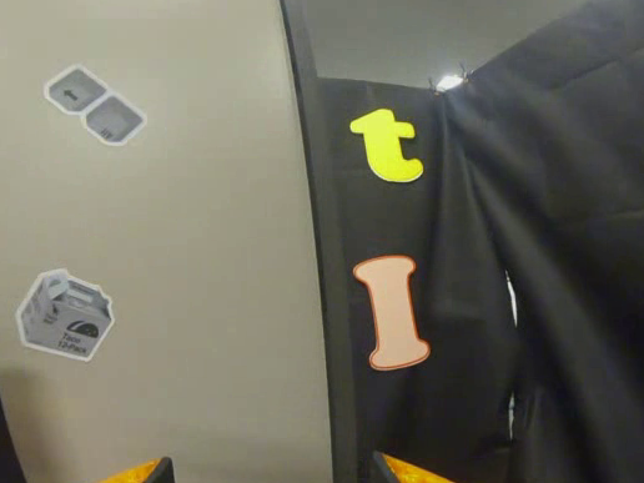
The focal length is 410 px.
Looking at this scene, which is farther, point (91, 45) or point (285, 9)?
point (285, 9)

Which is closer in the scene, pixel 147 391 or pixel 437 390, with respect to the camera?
pixel 147 391

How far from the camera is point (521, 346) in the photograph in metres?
0.912

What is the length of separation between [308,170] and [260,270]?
0.088 meters

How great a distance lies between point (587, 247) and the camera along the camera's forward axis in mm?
730

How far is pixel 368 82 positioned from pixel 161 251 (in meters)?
1.145

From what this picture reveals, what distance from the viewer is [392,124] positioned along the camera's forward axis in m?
1.127

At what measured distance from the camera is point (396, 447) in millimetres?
849

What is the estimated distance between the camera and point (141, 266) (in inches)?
8.41

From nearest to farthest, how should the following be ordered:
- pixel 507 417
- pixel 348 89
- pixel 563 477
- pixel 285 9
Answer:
pixel 285 9
pixel 563 477
pixel 507 417
pixel 348 89

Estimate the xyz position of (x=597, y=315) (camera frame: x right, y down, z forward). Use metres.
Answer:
(0.605, 0.149, 0.696)

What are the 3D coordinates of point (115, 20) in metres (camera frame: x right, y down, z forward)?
(-0.153, -0.211, 0.240)

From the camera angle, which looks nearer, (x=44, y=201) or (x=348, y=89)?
(x=44, y=201)

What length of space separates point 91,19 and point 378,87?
1069 millimetres

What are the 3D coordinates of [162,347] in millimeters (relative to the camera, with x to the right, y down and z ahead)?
(-93, 69, 210)

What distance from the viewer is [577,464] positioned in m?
0.640

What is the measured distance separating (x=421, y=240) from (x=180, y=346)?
34.93 inches

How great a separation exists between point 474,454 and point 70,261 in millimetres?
1051

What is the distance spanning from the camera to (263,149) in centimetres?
26.1

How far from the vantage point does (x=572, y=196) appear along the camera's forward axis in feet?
2.515

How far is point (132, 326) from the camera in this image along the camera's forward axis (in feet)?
0.671

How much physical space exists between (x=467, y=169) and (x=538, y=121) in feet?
0.991

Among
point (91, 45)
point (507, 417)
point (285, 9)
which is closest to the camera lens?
point (91, 45)
